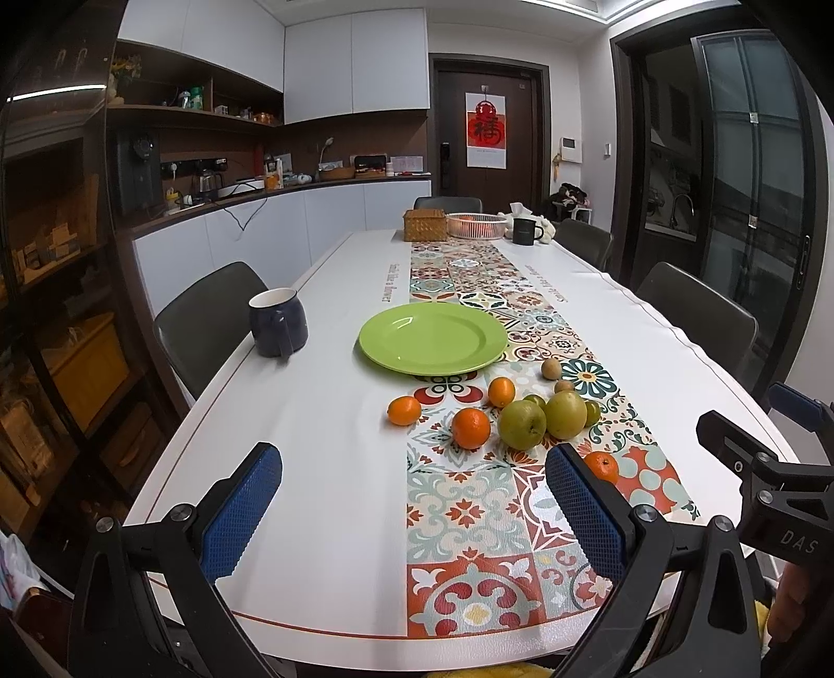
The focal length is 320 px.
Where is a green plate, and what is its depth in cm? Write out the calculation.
Position in the image: (430, 337)
Opposite edges: (359, 339), (506, 339)
Span in pixels = 506 − 359 = 147 px
Actual span ≈ 21.5 cm
Distance = focal length × actual span ÷ span in pixels = 320 × 21.5 ÷ 147 = 46.8 cm
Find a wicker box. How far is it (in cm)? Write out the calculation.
Position in the image: (424, 225)
Opposite edges: (404, 225), (446, 225)
Span in pixels = 446 − 404 = 42 px
Actual span ≈ 15.2 cm
Distance = focal length × actual span ÷ span in pixels = 320 × 15.2 ÷ 42 = 115.8 cm
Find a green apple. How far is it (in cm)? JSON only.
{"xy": [522, 422], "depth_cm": 28.0}
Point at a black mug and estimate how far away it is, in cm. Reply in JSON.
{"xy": [276, 312], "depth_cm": 42.6}
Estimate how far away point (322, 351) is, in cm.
47.8
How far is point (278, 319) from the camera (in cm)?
41.8
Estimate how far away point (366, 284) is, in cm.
73.1
